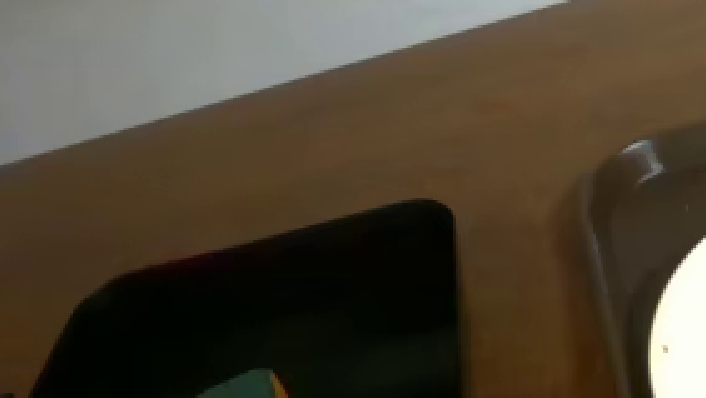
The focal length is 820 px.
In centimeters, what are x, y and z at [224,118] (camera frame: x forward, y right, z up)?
(63.2, -9.6, 6.2)

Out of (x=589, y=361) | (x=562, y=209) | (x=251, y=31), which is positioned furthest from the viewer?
(x=251, y=31)

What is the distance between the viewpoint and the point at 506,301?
0.357m

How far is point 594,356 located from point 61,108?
512 mm

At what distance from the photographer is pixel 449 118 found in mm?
509

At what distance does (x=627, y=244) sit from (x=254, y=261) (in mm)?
172

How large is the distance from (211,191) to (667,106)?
0.290m

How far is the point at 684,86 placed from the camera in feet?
1.450

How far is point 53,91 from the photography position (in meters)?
0.674

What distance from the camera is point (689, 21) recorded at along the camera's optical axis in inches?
19.73

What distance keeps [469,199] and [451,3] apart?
22.5cm

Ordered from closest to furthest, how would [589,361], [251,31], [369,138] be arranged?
[589,361]
[369,138]
[251,31]

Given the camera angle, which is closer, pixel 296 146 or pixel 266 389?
pixel 266 389

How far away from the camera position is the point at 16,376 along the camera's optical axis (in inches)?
17.78

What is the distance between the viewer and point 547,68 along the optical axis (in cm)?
51.5

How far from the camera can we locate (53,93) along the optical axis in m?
0.676

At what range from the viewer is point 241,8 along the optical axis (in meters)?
0.619

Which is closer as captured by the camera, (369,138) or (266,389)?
(266,389)

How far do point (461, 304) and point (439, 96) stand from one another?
0.221m

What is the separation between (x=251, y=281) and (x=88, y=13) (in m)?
0.332

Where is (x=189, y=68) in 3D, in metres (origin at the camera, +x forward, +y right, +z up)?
(0.651, -0.127, 0.103)

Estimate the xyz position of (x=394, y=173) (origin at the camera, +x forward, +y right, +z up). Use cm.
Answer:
(47.9, 2.6, 1.5)

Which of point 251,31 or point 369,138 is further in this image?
point 251,31
